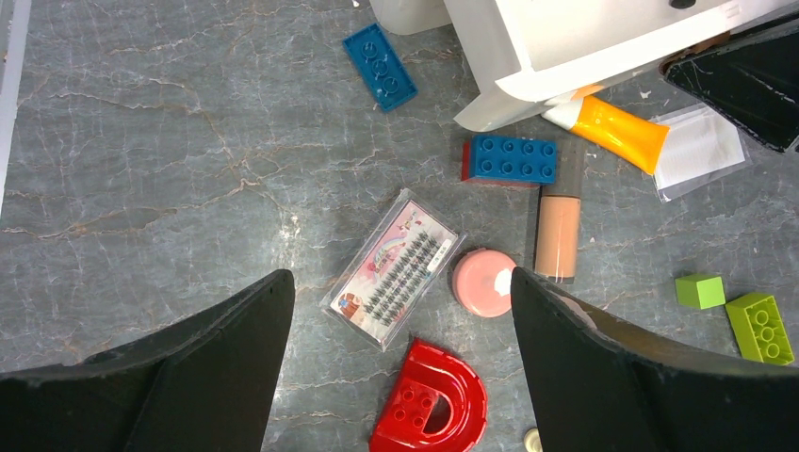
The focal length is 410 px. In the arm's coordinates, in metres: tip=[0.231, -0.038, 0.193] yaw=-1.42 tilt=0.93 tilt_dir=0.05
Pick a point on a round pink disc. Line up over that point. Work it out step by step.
Round pink disc: pixel (483, 268)
Going straight down, the gripper lands at: (373, 258)
Gap right in the picture ~ 0.088 m
Gap up in the picture ~ -0.008 m
Picture right, in the arm's axes = (cos(yaw), sin(yaw)) = (cos(-1.42), sin(-1.42)) = (0.150, -0.989)
Picture up, in the arm's axes = (-sin(yaw), cos(yaw)) = (0.989, 0.150)
Move = gap right * picture right + gap up * picture up = 0.088 * (0.150, -0.989) + (-0.008) * (0.989, 0.150) = (0.005, -0.088) m
Target = tip + move = (0.231, -0.038) + (0.005, -0.088) = (0.236, -0.126) m
Distance to move = sqrt(0.005**2 + (-0.088)**2) = 0.088 m
Lined up to begin with (within 0.02 m)? 0.088 >= 0.02, so no
